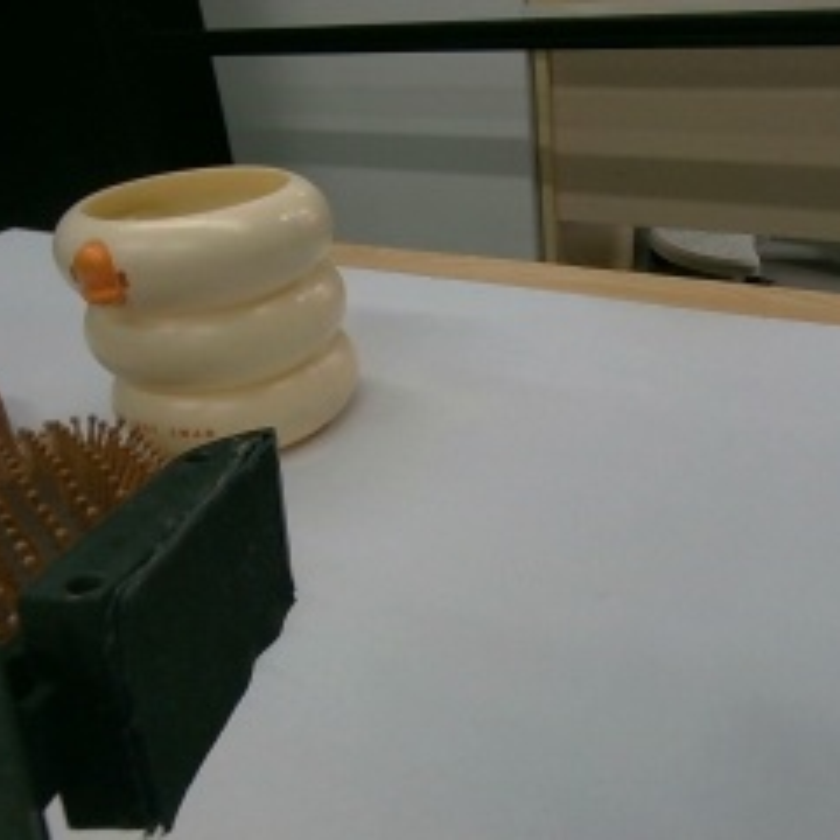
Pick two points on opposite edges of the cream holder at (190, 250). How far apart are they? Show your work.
True span ≈ 9.8 cm
Edges: (85, 336), (342, 287)
Span in the image = √((342 − 85)² + (336 − 287)²) = 262 px
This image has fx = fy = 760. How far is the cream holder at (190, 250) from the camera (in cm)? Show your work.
Distance = focal length × true span / span in the image = 760 × 9.8 / 262 = 28.4 cm
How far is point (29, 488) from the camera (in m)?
0.24
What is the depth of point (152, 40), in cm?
131.9
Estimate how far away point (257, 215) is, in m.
0.27
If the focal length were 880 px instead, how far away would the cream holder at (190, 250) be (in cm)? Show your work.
Distance = focal length × true span / span in the image = 880 × 9.8 / 262 = 32.9 cm
